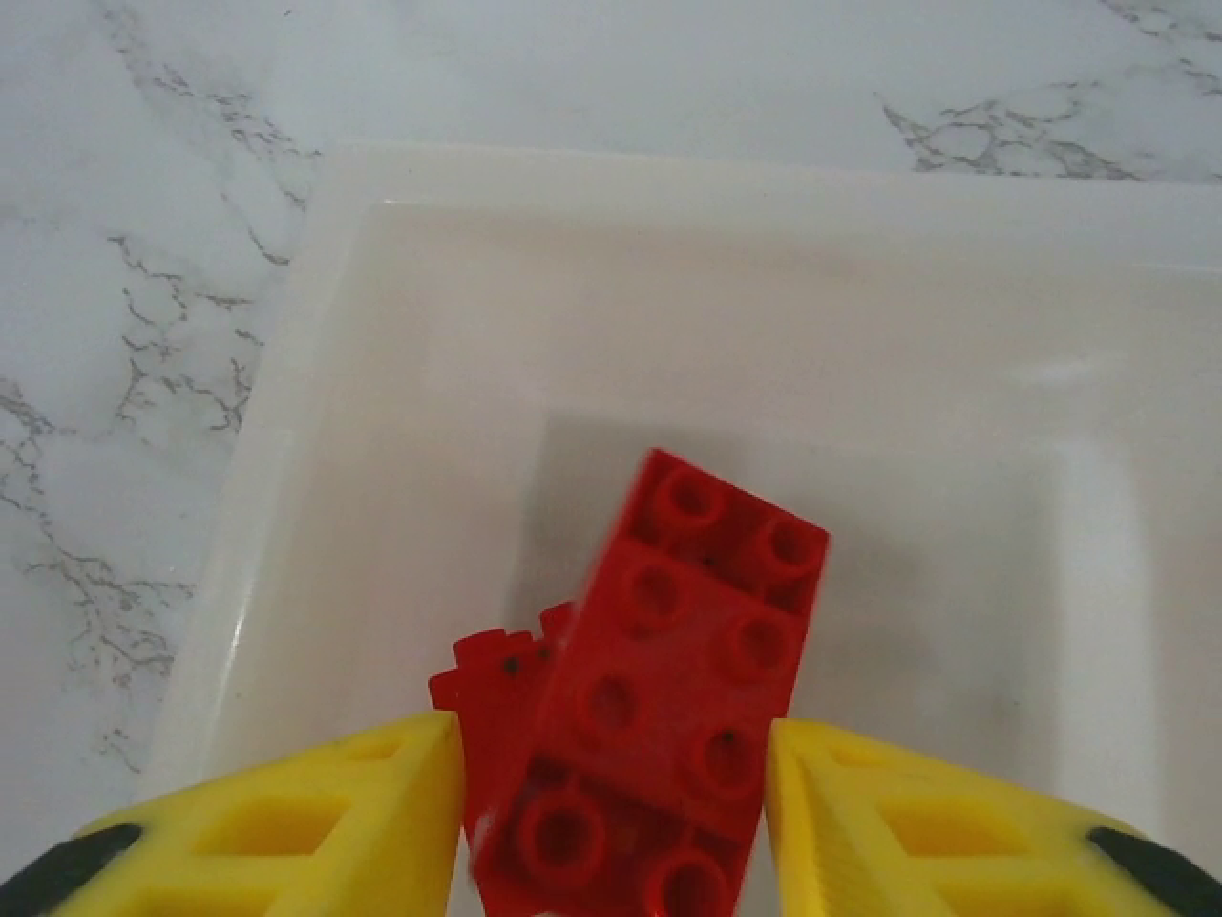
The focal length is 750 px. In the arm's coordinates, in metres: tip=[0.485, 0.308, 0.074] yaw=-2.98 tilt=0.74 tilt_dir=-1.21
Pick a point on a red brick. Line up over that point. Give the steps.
Red brick: pixel (678, 667)
Where the gripper would land: (615, 754)
Offset right in the image ≈ 0.009 m
Offset up in the image ≈ 0.010 m
Image right, in the arm's axes = (cos(yaw), sin(yaw)) = (cos(-2.98), sin(-2.98)) = (-0.987, -0.161)
Image up, in the arm's axes = (-sin(yaw), cos(yaw)) = (0.161, -0.987)
Move = offset right × image right + offset up × image up = 0.009 × (-0.987, -0.161) + 0.010 × (0.161, -0.987) = (-0.007, -0.011) m
New position = tip + move = (0.485, 0.308) + (-0.007, -0.011) = (0.478, 0.297) m
Distance to move = √((-0.007)² + (-0.011)²) = 0.013 m
Already lined up (within 0.02 m)? 0.013 < 0.02, so yes
